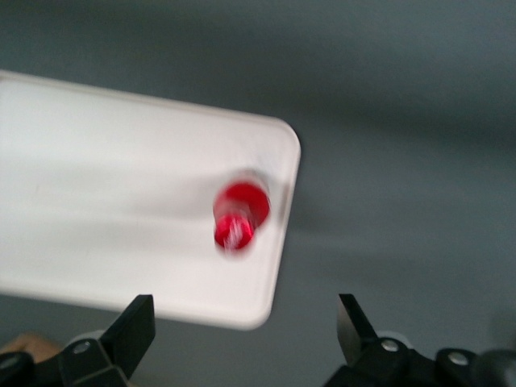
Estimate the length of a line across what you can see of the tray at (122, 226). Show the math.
True size ≈ 27.9 cm
Edge pixels: (116, 310), (153, 98)
Apparent size = √((153 − 116)² + (310 − 98)²) = 215 px
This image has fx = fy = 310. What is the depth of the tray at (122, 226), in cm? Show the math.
Distance = focal length × true size ÷ apparent size = 310 × 27.9 ÷ 215 = 40.2 cm
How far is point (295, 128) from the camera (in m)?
0.375
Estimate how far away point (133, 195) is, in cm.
38.5
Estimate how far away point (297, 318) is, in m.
0.420
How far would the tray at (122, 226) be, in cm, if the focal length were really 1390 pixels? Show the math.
Distance = focal length × true size ÷ apparent size = 1390 × 27.9 ÷ 215 = 180.4 cm
